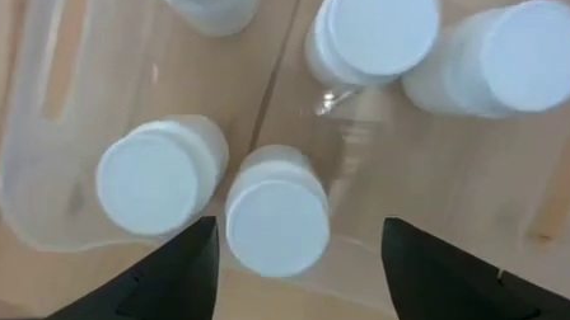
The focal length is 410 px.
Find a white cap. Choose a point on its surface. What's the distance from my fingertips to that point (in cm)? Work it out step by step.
Where the fingertips would meet: pixel (302, 236), depth: about 11.0 cm
White cap: pixel (383, 9), depth: about 14.3 cm
Forward = object depth - fingertip depth = 14.3 - 11.0 = 3.3 cm
Right of the fingertips: about 3.2 cm
Down from the fingertips: about -7.3 cm
Total distance = sqrt(forward^2 + right^2 + down^2) = sqrt(3.3^2 + 3.2^2 + (-7.3)^2) = 8.6 cm
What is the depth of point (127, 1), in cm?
21.8
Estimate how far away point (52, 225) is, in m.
0.230
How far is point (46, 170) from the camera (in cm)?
22.6
